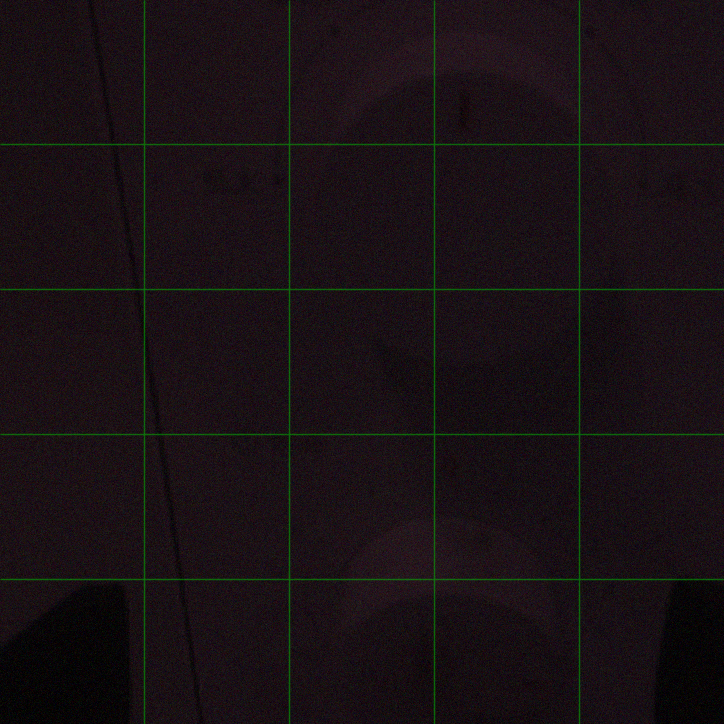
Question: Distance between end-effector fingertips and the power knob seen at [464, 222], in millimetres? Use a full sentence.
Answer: The distance separating the power knob seen at [464, 222] from the fingertips is 55 mm.

